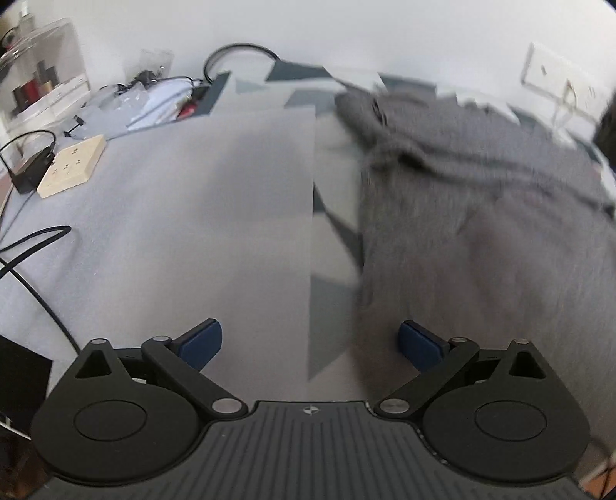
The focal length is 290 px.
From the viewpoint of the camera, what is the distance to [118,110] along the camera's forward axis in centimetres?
35.9

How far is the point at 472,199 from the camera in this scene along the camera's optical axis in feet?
0.736

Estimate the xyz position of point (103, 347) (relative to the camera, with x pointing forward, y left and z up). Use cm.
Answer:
(7.6, 7.1, -3.2)

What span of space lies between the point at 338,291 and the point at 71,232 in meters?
0.245

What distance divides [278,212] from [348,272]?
0.073m

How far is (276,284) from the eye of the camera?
18.0 cm

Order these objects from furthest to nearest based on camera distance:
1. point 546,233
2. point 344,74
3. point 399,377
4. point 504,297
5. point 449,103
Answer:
point 344,74, point 449,103, point 546,233, point 504,297, point 399,377

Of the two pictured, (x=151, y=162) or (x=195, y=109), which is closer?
(x=151, y=162)

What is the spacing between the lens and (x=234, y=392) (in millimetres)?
140

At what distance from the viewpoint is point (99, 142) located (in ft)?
0.888

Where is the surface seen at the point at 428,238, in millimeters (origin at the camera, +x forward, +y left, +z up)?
(196, -86, 12)

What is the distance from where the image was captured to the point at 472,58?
36.8 centimetres

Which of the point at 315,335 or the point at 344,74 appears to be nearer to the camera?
the point at 315,335

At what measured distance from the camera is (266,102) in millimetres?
345

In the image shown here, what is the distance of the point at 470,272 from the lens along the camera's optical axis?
0.576ft

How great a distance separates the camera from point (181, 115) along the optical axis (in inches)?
13.81

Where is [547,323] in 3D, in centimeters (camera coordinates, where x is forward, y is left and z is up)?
(15.5, -17.9, -5.1)

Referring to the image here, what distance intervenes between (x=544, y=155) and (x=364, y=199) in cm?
28.7

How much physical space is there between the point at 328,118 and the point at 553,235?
275 millimetres

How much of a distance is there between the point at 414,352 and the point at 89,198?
12.33 inches

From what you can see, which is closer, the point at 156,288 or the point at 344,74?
the point at 156,288

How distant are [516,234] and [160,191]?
12.26 inches

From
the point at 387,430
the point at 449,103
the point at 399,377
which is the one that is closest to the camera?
the point at 387,430
